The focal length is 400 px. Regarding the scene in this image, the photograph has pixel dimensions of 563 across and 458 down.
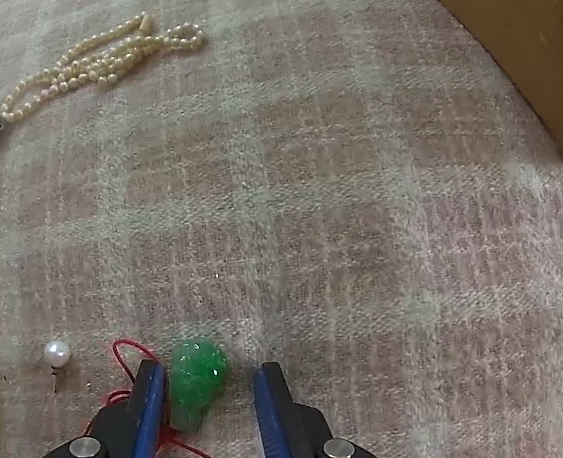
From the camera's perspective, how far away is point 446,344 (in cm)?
11.2

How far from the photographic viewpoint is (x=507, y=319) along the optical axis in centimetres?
11.2

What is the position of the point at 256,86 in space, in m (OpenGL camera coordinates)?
(-0.007, 0.051, -0.139)

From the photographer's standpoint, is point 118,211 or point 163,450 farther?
point 118,211

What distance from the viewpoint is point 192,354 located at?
0.12m

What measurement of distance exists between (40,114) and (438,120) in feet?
0.52

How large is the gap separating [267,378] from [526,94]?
0.14 meters

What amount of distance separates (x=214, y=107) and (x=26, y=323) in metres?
0.10

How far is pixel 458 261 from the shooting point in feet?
0.39

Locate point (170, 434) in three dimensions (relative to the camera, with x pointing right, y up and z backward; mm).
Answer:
(-33, -64, -111)

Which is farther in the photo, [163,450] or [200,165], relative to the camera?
[200,165]

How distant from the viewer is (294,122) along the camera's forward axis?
13.4 cm

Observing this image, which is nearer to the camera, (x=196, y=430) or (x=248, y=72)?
(x=196, y=430)

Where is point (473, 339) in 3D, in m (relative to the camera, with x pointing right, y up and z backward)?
(0.061, -0.032, -0.111)

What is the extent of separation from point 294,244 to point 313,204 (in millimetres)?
14

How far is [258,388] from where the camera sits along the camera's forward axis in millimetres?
105

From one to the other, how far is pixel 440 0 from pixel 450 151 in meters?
0.07

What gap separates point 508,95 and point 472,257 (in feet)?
0.22

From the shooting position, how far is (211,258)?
0.12 meters

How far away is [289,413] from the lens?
3.52 inches

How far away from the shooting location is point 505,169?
12.4cm
